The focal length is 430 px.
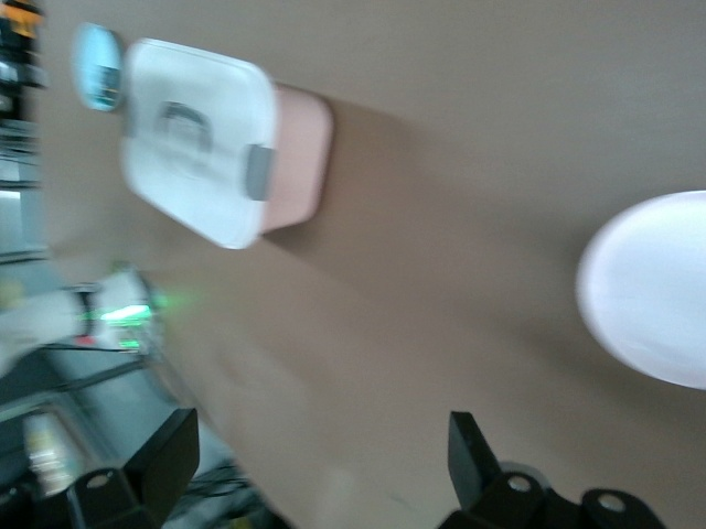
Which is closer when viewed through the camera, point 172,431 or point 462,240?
point 172,431

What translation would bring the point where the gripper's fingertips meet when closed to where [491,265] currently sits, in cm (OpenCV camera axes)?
(17.5, -6.1, 35.3)

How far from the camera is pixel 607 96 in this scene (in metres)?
0.41

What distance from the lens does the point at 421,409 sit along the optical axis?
2.010 feet

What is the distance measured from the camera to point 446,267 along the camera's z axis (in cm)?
55.2

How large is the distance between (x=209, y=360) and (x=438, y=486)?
0.55m

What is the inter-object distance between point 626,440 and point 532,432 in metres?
0.10

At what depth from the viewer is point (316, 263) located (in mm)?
686

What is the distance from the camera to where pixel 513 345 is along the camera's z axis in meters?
0.52

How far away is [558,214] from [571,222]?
0.02m

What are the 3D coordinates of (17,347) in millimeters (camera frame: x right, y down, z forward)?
(-673, 162, 840)

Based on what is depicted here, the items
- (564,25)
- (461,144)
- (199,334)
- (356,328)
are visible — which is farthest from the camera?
(199,334)

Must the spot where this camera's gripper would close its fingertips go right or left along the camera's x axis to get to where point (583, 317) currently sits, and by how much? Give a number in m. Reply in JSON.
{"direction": "right", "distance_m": 0.259}

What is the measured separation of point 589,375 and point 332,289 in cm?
37.0

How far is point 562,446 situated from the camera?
50.1 centimetres

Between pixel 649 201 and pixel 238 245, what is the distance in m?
0.46

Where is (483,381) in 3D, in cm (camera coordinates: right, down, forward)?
(16.4, 14.9, 54.7)

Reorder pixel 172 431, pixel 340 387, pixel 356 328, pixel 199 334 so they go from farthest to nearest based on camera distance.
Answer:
pixel 199 334 > pixel 340 387 > pixel 356 328 > pixel 172 431

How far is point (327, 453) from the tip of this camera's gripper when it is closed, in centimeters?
64.7

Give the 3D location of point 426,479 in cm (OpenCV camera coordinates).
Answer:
(10.4, 31.7, 62.9)

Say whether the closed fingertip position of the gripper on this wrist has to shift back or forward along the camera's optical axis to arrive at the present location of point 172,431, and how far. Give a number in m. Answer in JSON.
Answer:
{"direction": "back", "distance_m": 0.033}

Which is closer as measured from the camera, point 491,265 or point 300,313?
point 491,265

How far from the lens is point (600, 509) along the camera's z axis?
0.09 metres

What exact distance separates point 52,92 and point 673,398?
1.51 m

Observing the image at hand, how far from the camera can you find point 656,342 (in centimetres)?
42.1

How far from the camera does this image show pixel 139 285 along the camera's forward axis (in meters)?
1.03

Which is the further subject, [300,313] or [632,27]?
[300,313]
